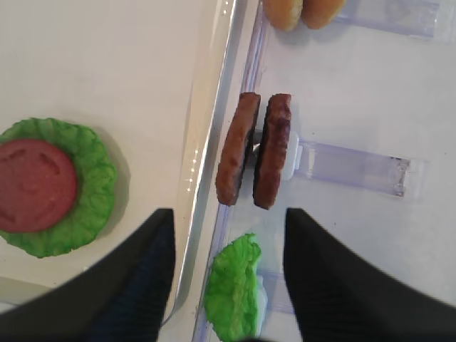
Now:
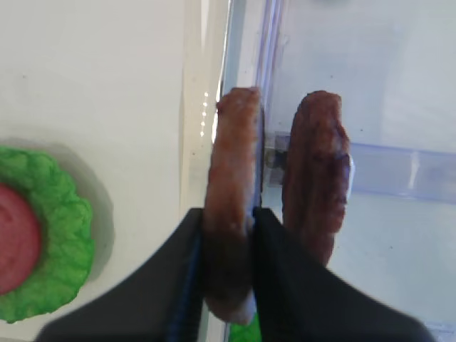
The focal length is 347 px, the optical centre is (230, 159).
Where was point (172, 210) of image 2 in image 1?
[174, 183]
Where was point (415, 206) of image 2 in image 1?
[352, 193]
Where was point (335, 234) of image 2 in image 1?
[280, 170]
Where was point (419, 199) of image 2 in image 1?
[354, 188]
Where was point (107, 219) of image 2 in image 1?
[124, 187]
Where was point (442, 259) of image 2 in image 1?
[373, 236]
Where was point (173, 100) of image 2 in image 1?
[183, 103]
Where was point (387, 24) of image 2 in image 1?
[331, 64]
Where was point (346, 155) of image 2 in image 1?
[288, 120]
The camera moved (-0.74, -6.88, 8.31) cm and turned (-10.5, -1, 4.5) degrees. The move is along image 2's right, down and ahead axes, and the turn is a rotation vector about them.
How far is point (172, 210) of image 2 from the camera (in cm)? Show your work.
Match in image 1: (174, 183)
Lens distortion: small
With the camera's turn undone = (174, 183) rotated by (10.5, 1, -4.5) degrees = (180, 123)
Shift in y = 123 - 210 = -87 px
Pixels from centre = 123 - 159 = -36 px
Depth = (focal length * move down - pixels from centre * move ahead) / shift = (347 * (-6.88) - (-36) * 8.31) / (-87) = (-2387.36 - (-299.16)) / (-87) = -2088.2 / (-87) = 24.0 cm
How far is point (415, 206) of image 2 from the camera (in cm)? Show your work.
Match in image 1: (352, 193)
Lens distortion: small
With the camera's turn undone = (352, 193) rotated by (10.5, 1, -4.5) degrees = (359, 119)
Shift in y = 119 - 206 = -87 px
Pixels from centre = 119 - 159 = -40 px
Depth = (focal length * move down - pixels from centre * move ahead) / shift = (347 * (-6.88) - (-40) * 8.31) / (-87) = (-2387.36 - (-332.4)) / (-87) = -2054.96 / (-87) = 23.6 cm
